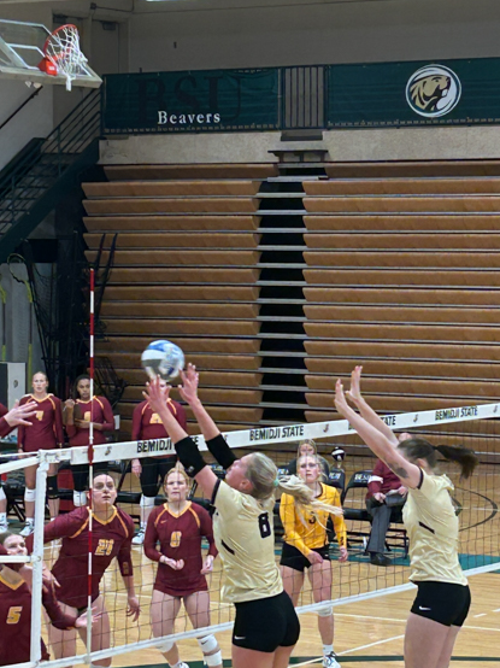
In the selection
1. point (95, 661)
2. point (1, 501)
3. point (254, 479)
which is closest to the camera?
point (254, 479)

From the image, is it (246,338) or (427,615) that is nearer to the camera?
(427,615)

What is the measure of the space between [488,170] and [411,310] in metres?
2.60

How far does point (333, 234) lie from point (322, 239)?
217 mm

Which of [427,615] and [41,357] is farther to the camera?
[41,357]

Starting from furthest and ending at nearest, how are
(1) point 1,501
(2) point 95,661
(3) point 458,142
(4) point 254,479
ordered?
(3) point 458,142
(1) point 1,501
(2) point 95,661
(4) point 254,479

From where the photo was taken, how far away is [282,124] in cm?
2595

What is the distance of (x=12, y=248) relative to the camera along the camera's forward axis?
1036 inches

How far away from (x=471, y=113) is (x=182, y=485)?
14659 millimetres

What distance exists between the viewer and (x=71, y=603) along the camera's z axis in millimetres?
9909

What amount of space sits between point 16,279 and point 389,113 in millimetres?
7261

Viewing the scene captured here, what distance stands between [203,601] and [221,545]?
3.66 metres

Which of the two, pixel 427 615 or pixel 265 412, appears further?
pixel 265 412

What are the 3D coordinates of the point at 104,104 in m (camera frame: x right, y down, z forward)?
(-2.61, -4.12, 27.69)

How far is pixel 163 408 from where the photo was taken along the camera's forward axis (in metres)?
7.02

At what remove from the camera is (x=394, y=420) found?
11068 mm

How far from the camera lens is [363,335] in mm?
25481

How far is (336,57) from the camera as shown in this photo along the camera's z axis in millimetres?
27774

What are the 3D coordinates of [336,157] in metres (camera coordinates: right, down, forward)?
(1.46, -2.96, 25.67)

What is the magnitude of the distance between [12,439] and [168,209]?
861cm

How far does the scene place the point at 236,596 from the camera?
7369mm

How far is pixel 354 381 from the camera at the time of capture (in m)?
8.10

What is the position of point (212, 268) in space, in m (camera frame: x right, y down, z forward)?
(-0.65, -1.15, 26.83)
